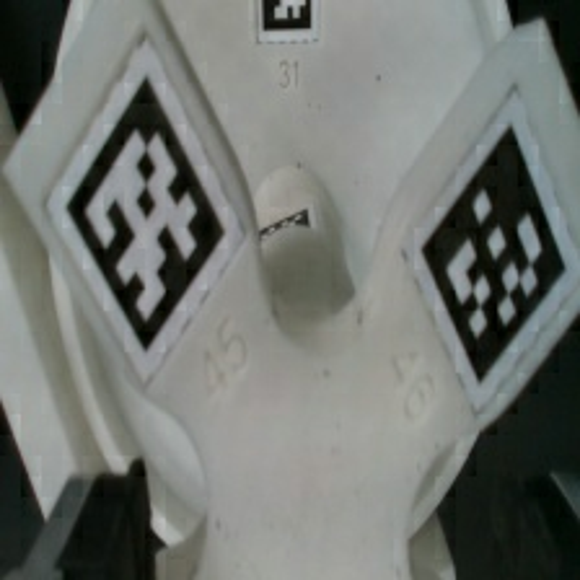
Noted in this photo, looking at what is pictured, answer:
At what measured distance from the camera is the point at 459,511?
223 mm

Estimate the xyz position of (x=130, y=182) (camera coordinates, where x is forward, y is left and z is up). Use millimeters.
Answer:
(70, 28, 10)

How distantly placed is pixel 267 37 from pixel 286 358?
0.114 metres

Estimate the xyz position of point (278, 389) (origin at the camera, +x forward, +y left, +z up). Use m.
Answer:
(0.077, 0.003, -0.011)

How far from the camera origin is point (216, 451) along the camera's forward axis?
0.255ft

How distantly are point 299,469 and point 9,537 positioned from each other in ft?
0.689

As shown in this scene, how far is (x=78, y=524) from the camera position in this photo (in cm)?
6.8

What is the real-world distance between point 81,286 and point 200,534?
0.036m

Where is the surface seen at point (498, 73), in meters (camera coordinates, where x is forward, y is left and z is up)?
(0.071, -0.035, 0.021)

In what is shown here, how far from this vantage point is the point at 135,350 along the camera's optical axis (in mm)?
74

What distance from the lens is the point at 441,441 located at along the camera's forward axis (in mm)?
80

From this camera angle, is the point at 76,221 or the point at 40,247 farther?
the point at 40,247

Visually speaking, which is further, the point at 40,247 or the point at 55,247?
the point at 40,247

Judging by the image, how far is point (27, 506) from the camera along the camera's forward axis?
0.691 ft

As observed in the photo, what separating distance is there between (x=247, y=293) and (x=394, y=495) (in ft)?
0.121

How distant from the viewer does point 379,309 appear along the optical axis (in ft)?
0.248

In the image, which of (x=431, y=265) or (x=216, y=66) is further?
(x=216, y=66)

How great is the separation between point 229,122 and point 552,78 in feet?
0.421

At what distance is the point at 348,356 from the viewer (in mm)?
76

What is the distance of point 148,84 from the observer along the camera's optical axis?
0.224ft

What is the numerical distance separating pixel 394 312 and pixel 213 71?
0.121 metres
